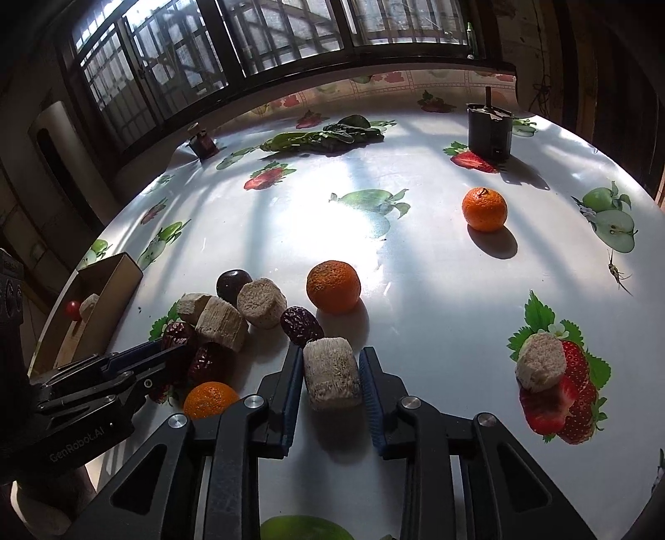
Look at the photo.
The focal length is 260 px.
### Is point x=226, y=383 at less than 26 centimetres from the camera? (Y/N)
Y

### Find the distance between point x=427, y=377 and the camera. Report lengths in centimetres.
Point x=427, y=377 sits about 11.5 centimetres away.

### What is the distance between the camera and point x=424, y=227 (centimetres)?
Depth: 18.2 centimetres.

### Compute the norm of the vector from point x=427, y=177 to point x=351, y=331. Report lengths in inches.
7.1 inches

